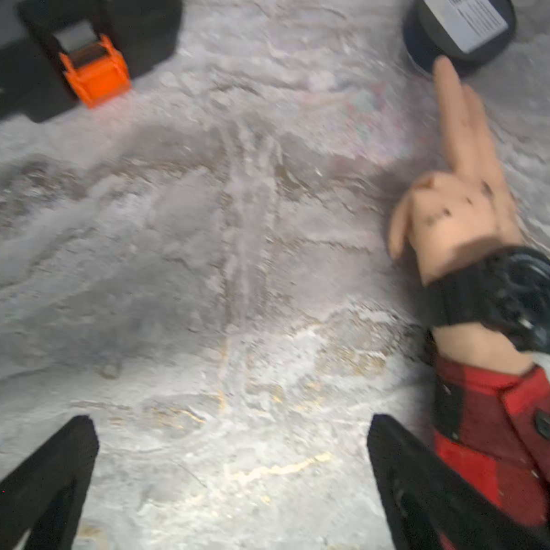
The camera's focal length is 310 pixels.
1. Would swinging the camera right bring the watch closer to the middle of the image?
Yes
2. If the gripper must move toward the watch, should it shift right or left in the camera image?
Right
